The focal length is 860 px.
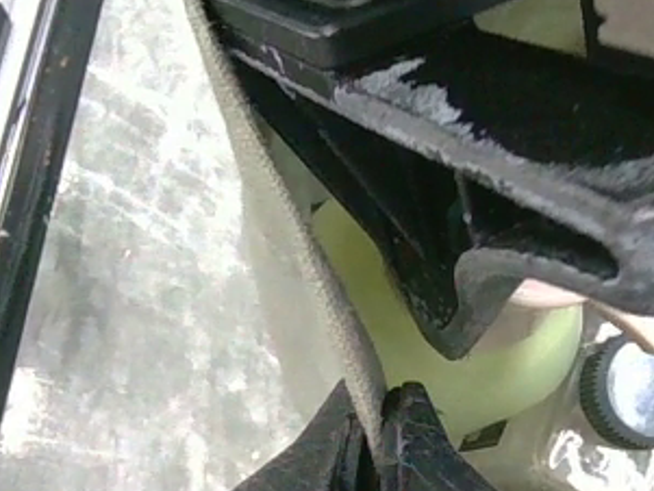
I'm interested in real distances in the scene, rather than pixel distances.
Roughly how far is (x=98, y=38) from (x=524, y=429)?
320 millimetres

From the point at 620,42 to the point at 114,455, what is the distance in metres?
0.38

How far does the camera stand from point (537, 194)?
2.95 inches

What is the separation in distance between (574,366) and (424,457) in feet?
0.51

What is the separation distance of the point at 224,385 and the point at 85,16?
20.9cm

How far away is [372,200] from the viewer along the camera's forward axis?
0.14m

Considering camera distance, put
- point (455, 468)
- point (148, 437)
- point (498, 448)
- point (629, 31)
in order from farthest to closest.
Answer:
point (148, 437) → point (498, 448) → point (455, 468) → point (629, 31)

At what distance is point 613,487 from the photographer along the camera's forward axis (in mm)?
245

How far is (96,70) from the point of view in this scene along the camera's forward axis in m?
0.46

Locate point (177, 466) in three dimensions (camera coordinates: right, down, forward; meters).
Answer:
(-0.069, 0.103, 0.403)

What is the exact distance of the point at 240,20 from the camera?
11.9cm

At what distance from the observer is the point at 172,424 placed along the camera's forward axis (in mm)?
409

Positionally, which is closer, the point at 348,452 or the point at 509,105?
the point at 509,105

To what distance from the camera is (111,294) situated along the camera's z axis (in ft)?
1.40

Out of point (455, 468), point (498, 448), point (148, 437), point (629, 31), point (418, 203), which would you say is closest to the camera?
point (629, 31)

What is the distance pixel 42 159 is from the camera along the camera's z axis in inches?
17.51

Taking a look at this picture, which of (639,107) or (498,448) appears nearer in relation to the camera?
(639,107)

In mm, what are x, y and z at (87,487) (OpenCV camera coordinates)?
(-109, 112, 400)

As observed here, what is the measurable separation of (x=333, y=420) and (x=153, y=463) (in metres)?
0.31

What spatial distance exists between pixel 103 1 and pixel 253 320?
0.622ft

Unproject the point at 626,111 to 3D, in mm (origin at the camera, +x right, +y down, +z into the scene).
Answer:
(27, -12, 76)

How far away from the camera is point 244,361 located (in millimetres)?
417

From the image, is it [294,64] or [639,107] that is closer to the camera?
[639,107]
